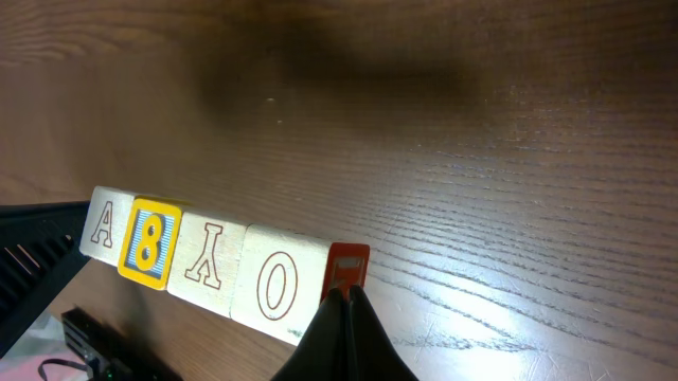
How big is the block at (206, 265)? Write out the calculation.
Physical span ≈ 3.0 cm
Edge pixels: (198, 303), (217, 216)
Apparent span = sqrt((217 - 198)^2 + (303 - 216)^2) = 89 px
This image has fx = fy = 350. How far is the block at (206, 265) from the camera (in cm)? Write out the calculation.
Depth = focal length * physical span / apparent span = 350 * 3.0 / 89 = 11.8 cm
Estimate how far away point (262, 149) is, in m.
0.264
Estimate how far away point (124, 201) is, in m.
0.143
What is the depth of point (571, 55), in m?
0.150
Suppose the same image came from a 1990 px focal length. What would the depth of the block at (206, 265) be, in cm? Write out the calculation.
Depth = focal length * physical span / apparent span = 1990 * 3.0 / 89 = 67.1 cm
